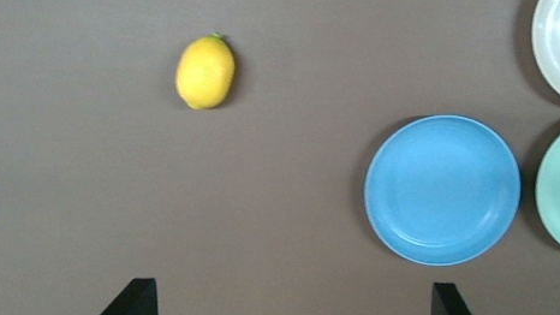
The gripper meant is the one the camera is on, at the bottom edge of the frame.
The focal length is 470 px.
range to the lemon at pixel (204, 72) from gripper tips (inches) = 16
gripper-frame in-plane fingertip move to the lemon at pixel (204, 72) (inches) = 5 left, 4 up
